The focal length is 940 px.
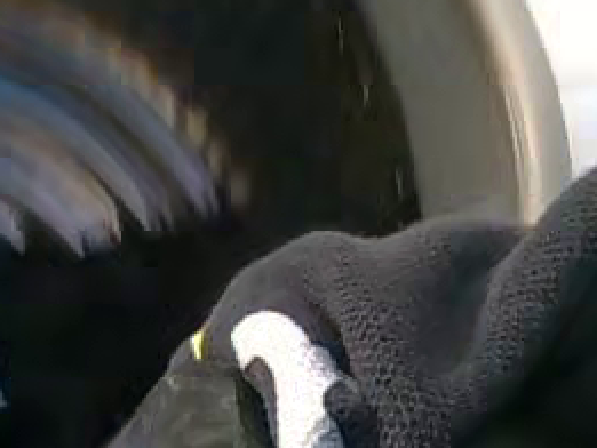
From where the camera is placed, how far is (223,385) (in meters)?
0.09

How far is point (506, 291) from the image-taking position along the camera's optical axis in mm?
90

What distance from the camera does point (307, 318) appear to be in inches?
3.72

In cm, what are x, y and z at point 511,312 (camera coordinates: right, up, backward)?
(2.0, -0.8, -8.8)

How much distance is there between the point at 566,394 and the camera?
0.299 ft

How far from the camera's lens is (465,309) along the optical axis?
0.09 m

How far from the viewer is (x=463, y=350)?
88 mm

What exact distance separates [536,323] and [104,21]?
2.099 feet

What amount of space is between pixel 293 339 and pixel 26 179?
2.196 feet

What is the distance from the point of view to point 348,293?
0.302ft

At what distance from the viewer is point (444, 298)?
0.305 ft

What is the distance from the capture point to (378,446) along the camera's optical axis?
8.1 cm

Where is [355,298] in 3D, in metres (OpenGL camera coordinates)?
(0.005, -0.007, -0.092)

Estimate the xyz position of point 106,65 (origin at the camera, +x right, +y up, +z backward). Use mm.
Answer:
(-144, 117, -706)
